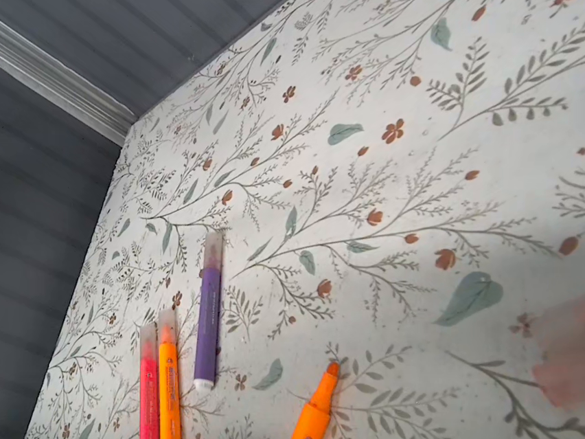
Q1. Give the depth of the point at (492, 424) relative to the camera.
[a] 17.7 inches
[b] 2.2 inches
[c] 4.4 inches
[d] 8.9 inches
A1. [d]

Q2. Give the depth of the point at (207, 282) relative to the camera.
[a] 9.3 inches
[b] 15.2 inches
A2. [b]

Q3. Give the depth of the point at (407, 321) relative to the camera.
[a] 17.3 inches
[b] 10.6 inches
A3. [b]

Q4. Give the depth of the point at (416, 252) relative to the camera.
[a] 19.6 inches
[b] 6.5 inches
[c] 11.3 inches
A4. [c]

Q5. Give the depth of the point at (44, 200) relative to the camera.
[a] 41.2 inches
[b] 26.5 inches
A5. [b]

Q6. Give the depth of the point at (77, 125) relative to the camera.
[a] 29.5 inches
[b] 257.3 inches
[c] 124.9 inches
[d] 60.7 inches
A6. [a]

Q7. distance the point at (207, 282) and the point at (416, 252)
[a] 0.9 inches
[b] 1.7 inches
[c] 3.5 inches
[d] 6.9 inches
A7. [d]

